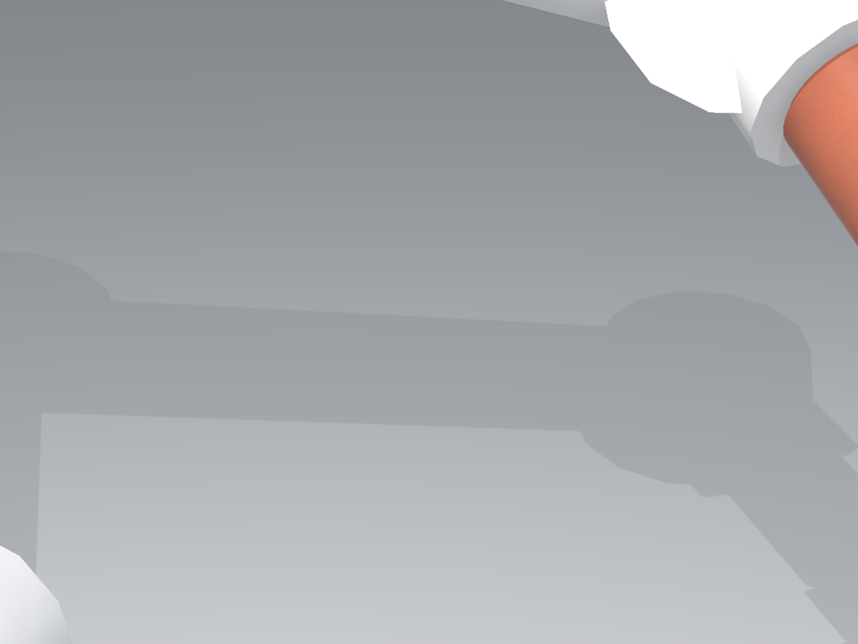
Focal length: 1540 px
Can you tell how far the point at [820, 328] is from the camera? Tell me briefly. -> That's 136 cm.
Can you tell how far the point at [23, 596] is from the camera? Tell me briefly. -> That's 57 cm.
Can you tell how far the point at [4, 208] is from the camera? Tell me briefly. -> That's 184 cm.
